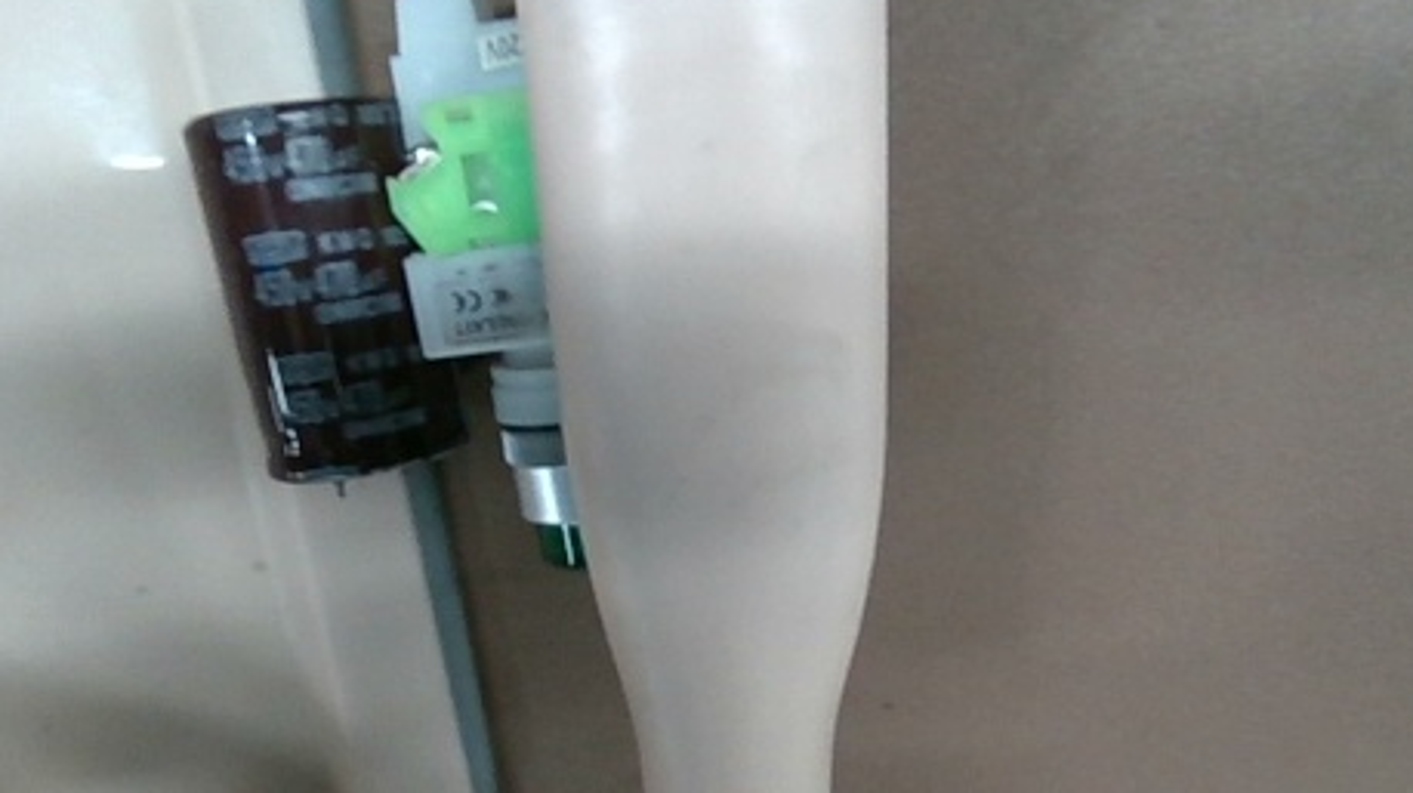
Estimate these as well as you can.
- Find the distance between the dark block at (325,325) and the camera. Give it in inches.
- approximately 6.7 inches
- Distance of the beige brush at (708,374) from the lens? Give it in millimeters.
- approximately 130 millimeters
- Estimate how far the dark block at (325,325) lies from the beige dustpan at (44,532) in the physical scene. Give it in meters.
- approximately 0.082 meters
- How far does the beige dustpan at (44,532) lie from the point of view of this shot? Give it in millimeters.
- approximately 208 millimeters
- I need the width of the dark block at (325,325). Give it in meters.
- approximately 0.025 meters
